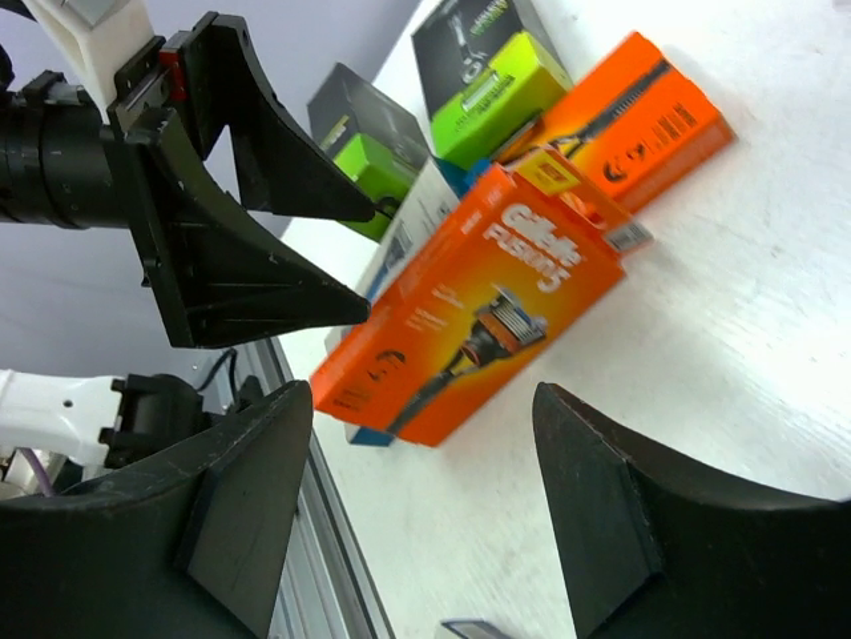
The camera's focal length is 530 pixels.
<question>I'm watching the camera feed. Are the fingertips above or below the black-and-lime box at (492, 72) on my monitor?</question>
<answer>The fingertips appear below the black-and-lime box at (492, 72) in the image.</answer>
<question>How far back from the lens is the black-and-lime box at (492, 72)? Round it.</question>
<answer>Close to 15 inches.</answer>
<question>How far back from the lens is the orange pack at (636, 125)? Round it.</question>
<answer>Close to 12 inches.</answer>
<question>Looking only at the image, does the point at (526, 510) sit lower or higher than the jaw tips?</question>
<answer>The point at (526, 510) is lower in the image.</answer>
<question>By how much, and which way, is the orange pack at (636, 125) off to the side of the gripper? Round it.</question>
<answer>From here, 5 inches right.</answer>
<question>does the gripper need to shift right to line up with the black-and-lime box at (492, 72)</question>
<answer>yes</answer>
